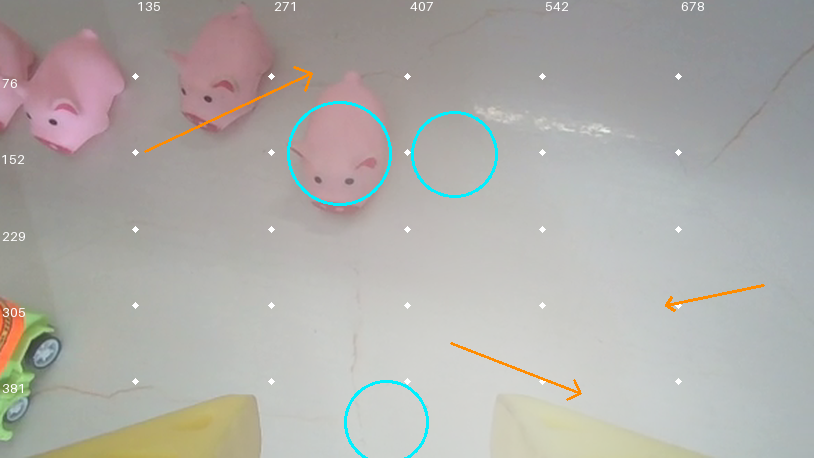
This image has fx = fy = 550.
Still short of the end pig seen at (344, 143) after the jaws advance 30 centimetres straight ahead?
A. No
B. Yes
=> A
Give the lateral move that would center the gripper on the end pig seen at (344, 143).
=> left: 1.1 centimetres
